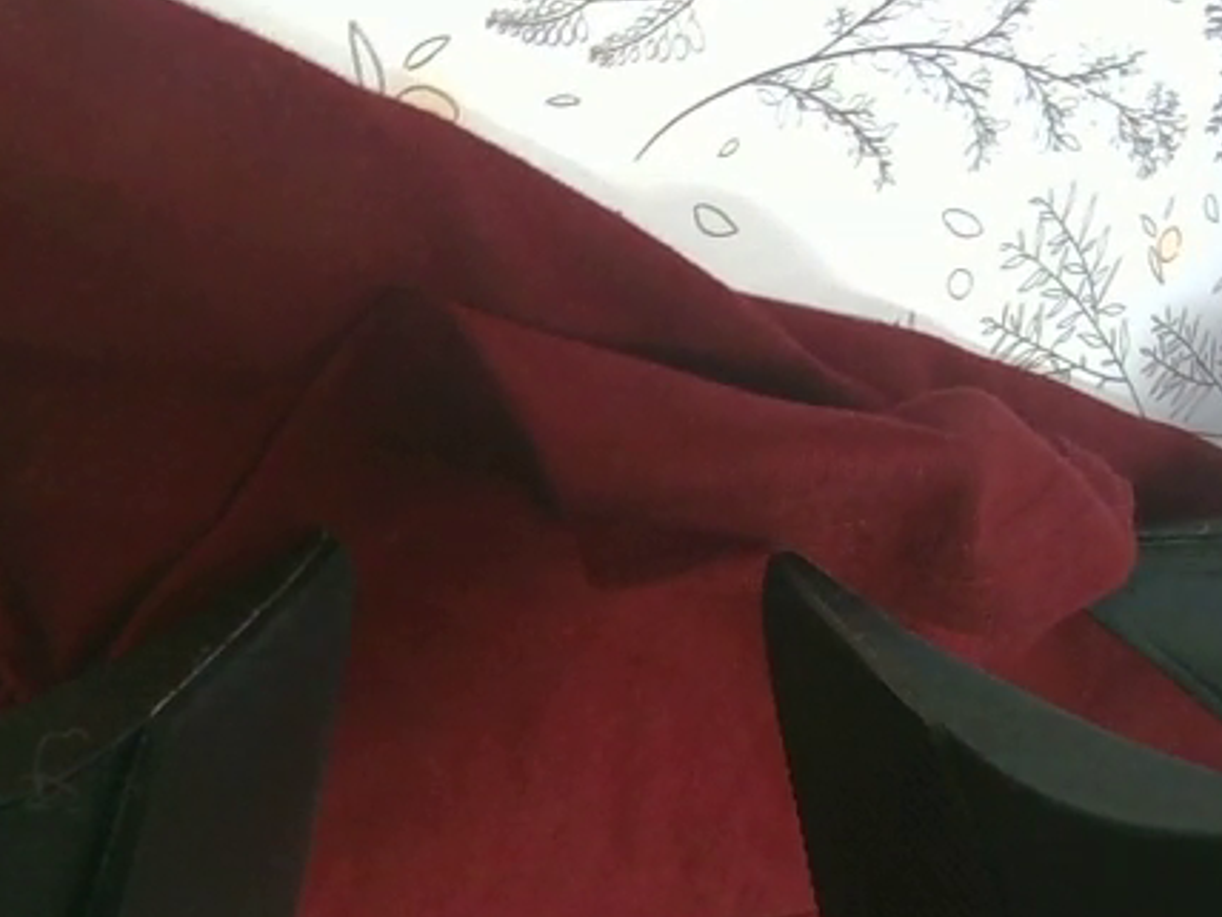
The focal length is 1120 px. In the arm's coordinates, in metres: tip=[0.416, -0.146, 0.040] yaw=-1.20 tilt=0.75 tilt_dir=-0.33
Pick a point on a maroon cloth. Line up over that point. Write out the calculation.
Maroon cloth: at (69, 298)
Spot straight below the gripper: (501, 540)
Offset right in the picture ≈ -0.053 m
Offset up in the picture ≈ 0.042 m
Picture right, in the arm's axes = (cos(yaw), sin(yaw)) = (cos(-1.20), sin(-1.20)) = (0.362, -0.932)
Picture up, in the arm's axes = (-sin(yaw), cos(yaw)) = (0.932, 0.362)
Move = offset right × picture right + offset up × picture up = -0.053 × (0.362, -0.932) + 0.042 × (0.932, 0.362) = (0.020, 0.065) m
Goal = tip + move = (0.416, -0.146) + (0.020, 0.065) = (0.436, -0.081) m
Length of the move = √(0.020² + 0.065²) = 0.068 m
Lined up to begin with (within 0.02 m)? 0.068 ≥ 0.02, so no
